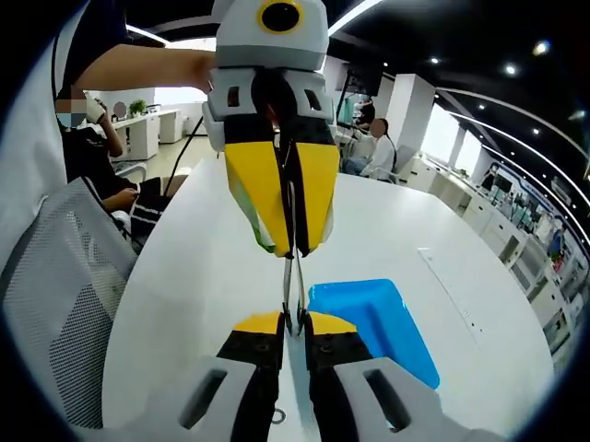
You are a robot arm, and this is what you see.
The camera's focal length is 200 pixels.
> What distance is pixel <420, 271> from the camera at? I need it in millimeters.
349 millimeters
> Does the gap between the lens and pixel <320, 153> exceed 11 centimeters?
no
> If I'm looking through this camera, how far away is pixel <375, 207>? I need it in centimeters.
55.3 centimeters
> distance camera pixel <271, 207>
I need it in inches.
3.0 inches
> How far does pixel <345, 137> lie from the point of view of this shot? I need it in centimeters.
200.5 centimeters
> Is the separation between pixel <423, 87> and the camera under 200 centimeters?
no
